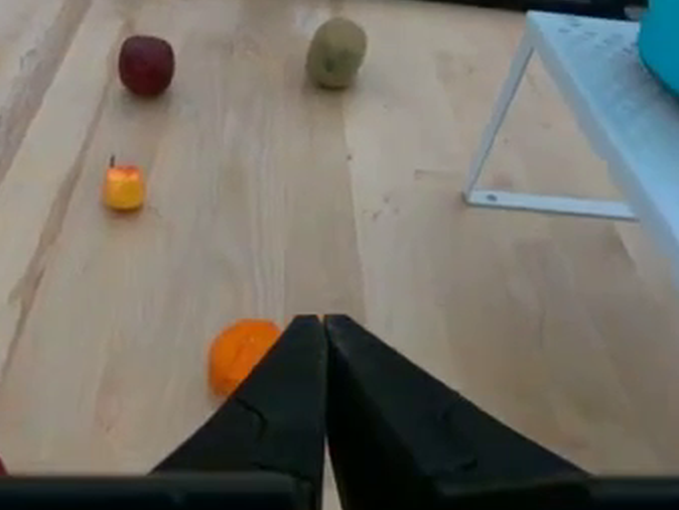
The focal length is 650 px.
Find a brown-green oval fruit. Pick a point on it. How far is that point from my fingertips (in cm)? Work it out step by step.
Where the fingertips would meet: at (318, 339), depth ~ 10.9 cm
Brown-green oval fruit: at (339, 45), depth ~ 53.0 cm
Forward = object depth - fingertip depth = 53.0 - 10.9 = 42.1 cm
Right of the fingertips ~ 5.8 cm
Down from the fingertips ~ -16.8 cm
Straight-line distance = sqrt(forward**2 + right**2 + down**2) = sqrt(42.1**2 + 5.8**2 + (-16.8)**2) = 45.7 cm
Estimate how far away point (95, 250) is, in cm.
39.1
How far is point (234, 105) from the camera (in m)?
0.520
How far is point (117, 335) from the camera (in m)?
0.348
